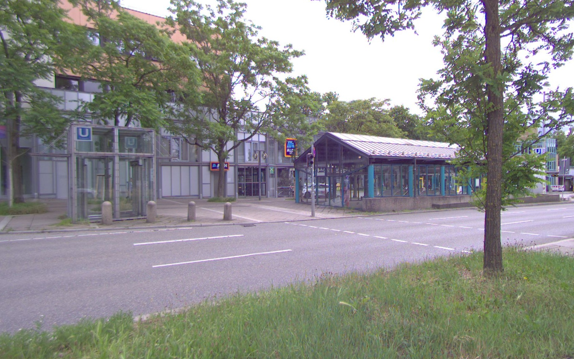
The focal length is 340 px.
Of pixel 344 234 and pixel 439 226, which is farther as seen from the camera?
pixel 439 226

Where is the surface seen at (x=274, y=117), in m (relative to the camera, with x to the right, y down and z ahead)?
(-0.81, -4.04, 23.26)

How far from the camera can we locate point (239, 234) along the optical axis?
1024 centimetres

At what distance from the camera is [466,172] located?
458 centimetres

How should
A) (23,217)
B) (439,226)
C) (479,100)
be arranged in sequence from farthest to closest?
(23,217), (439,226), (479,100)

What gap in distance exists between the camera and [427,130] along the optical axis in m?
4.72

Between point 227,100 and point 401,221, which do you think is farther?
point 227,100

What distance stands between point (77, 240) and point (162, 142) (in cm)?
2019

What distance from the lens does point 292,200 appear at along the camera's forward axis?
2450 centimetres

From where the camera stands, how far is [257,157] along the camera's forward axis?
27847 millimetres

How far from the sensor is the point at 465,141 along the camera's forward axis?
4935 millimetres

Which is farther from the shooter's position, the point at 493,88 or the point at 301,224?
the point at 301,224

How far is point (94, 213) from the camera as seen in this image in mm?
15142

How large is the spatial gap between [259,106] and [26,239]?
2072 cm

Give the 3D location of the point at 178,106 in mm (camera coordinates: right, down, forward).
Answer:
(-7665, -5009, 24670)

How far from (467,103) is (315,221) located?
9195mm

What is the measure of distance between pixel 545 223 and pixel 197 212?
13647mm

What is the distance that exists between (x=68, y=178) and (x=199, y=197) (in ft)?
46.2

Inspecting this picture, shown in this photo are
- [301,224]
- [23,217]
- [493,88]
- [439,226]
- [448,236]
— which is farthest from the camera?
[23,217]

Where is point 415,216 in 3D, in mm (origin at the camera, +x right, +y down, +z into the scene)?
(5731, 1591, 14876)

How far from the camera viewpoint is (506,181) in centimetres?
444

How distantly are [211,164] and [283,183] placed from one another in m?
10.9

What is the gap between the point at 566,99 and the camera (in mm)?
3861
